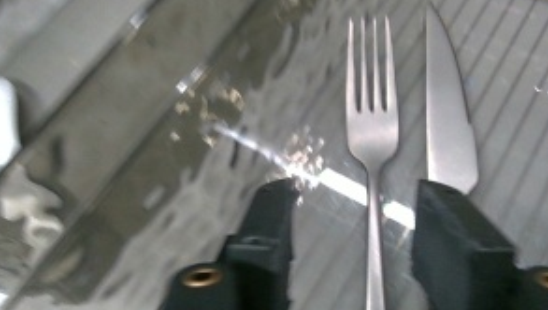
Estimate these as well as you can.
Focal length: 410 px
Tell me if pixel column 36, row 254 is farther away than pixel column 230, row 10.
No.
Note to self: check how much farther pixel column 328, row 60 is from the camera than pixel column 481, row 267. No need to be exact. Write numbers in words.
Five inches.
depth check: pixel column 438, row 144 beyond pixel column 73, row 236?
Yes.
What's the camera's distance to pixel column 533, row 251? No need to be exact. Write numbers in words.
Six inches.
If you stretched a string from pixel column 481, row 267 straight to pixel column 328, row 60, how long would it be? No need to be exact. Write numbers in words.
Six inches.
